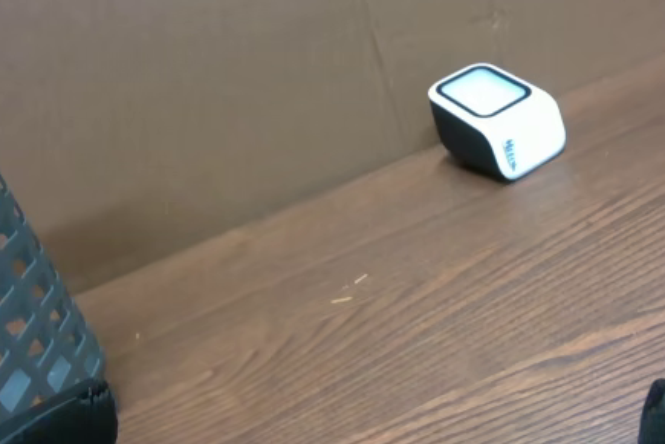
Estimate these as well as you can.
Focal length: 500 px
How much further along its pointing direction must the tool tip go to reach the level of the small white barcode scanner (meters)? ~0.416 metres
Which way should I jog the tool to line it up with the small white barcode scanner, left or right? right
